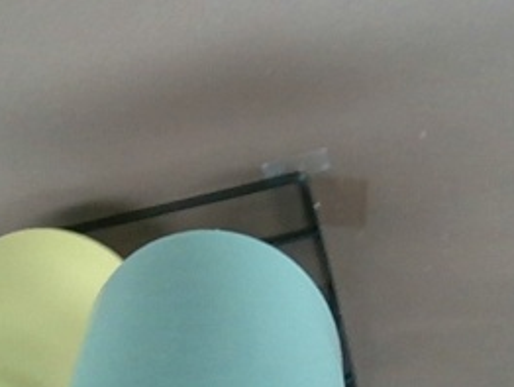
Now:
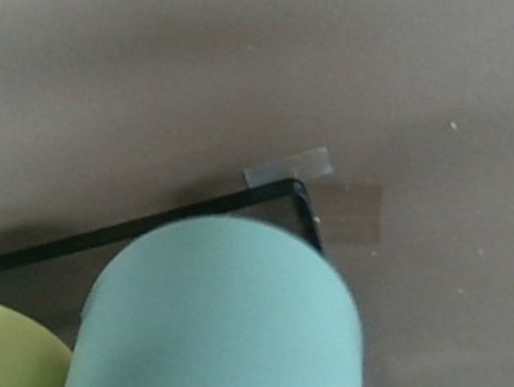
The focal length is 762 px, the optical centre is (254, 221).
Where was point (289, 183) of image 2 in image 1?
[296, 175]
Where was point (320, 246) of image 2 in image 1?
[318, 229]
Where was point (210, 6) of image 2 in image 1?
[242, 39]
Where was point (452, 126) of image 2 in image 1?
[422, 136]
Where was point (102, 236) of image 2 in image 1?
[152, 212]
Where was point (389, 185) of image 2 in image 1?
[373, 180]
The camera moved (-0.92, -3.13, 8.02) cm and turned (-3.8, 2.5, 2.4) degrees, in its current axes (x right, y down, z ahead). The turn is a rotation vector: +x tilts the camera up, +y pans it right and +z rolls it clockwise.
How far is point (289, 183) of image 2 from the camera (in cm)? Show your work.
Match in image 1: (296, 175)
Lens distortion: small
Corrected for the turn = (296, 175) rotated by (3.8, -2.5, -2.4) degrees = (260, 123)
Shift in y = 123 - 183 = -60 px
Pixels from centre = 123 - 221 = -98 px
Depth = (focal length * move down - pixels from centre * move ahead) / shift = (762 * (-3.13) - (-98) * 8.02) / (-60) = (-2385.06 - (-785.96)) / (-60) = -1599.1 / (-60) = 26.7 cm
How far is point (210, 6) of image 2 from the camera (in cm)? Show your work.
Match in image 1: (242, 39)
Lens distortion: small
Corrected for the turn = (242, 39) rotated by (3.8, -2.5, -2.4) degrees = (199, -14)
Shift in y = -14 - 6 = -20 px
Pixels from centre = -14 - 221 = -235 px
Depth = (focal length * move down - pixels from centre * move ahead) / shift = (762 * (-3.13) - (-235) * 8.02) / (-20) = (-2385.06 - (-1884.7)) / (-20) = -500.36 / (-20) = 25.0 cm
